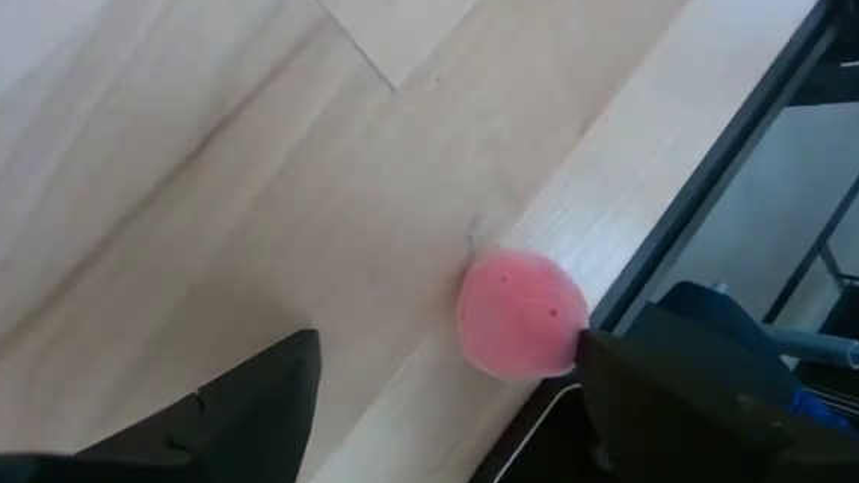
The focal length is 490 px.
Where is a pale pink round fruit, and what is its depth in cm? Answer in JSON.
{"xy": [523, 314], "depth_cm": 10.8}
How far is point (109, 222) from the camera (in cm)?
8.7
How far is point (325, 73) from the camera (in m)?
0.10
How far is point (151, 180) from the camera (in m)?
0.09
